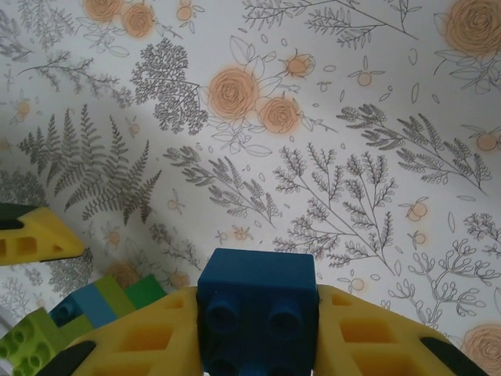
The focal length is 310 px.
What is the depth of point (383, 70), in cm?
21.2
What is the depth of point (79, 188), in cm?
28.2
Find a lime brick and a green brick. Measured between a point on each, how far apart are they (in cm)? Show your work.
Lime brick: pixel (79, 327), depth ≈ 19.1 cm
Green brick: pixel (145, 291), depth ≈ 25.5 cm
Difference across the image ≈ 2.0 cm
Depth difference = 25.5 − 19.1 = 6.4 cm
Straight-line distance = √(difference across the image² + depth difference²) = √(2.0² + 6.4²) = 6.7 cm
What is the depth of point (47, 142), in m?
0.288
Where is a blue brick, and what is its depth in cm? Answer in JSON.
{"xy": [256, 297], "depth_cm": 7.9}
